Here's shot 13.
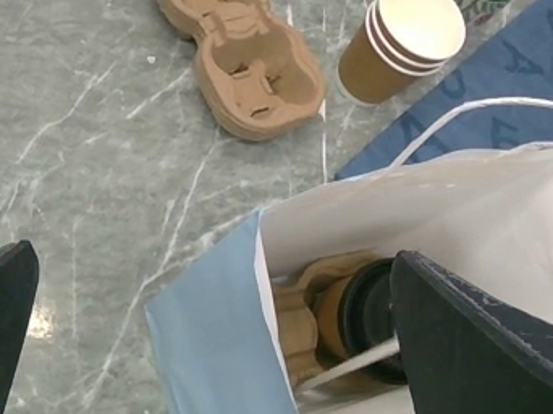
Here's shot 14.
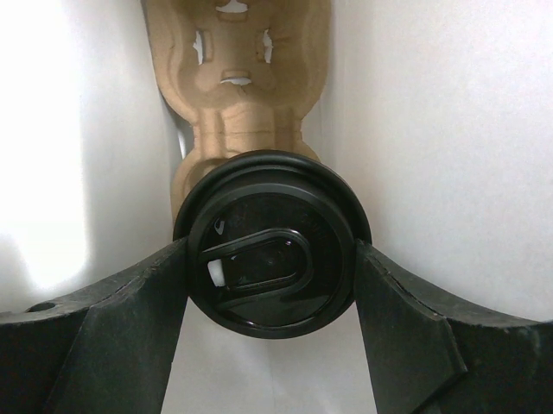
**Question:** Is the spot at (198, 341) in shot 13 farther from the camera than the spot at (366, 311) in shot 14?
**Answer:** Yes.

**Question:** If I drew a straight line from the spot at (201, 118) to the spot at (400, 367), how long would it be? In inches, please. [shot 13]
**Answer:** 11.3

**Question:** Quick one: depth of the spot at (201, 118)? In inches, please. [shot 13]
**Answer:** 23.1

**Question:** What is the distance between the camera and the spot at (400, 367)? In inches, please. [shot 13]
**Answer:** 17.3

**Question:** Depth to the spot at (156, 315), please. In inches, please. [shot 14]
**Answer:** 4.2

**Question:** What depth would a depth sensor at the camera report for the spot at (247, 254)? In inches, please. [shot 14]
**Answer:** 5.5

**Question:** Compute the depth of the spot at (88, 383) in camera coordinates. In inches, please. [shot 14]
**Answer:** 2.8

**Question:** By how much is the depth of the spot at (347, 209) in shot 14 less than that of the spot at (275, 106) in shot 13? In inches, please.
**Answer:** 17.9

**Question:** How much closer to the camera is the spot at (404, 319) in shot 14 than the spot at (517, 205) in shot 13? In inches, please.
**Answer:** 12.8

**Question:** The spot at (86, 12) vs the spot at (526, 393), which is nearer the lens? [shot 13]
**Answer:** spot at (526, 393)

